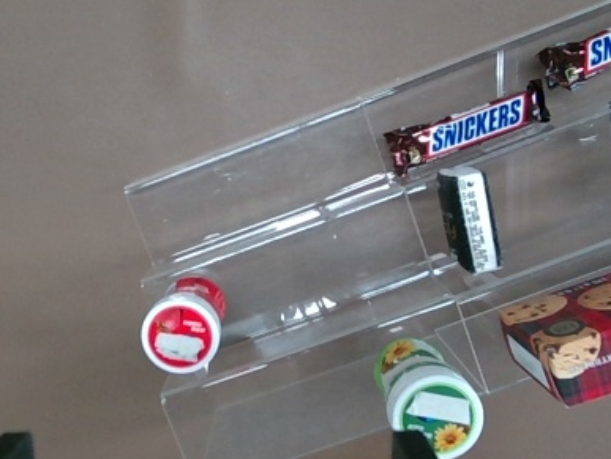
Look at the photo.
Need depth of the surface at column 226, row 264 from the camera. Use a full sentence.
In camera coordinates, the surface at column 226, row 264 has a depth of 0.578 meters.
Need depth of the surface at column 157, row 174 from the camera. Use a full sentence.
In camera coordinates, the surface at column 157, row 174 has a depth of 0.567 meters.
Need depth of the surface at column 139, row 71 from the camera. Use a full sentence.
In camera coordinates, the surface at column 139, row 71 has a depth of 0.555 meters.
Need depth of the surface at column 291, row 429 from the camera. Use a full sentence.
In camera coordinates, the surface at column 291, row 429 has a depth of 0.506 meters.
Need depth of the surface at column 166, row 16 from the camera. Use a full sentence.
In camera coordinates, the surface at column 166, row 16 has a depth of 0.550 meters.
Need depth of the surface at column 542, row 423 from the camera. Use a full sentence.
In camera coordinates, the surface at column 542, row 423 has a depth of 0.610 meters.
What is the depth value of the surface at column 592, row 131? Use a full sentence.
In camera coordinates, the surface at column 592, row 131 has a depth of 0.575 meters.
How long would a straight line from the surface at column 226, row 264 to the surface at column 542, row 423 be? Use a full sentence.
From the surface at column 226, row 264 to the surface at column 542, row 423 it is 0.331 meters.
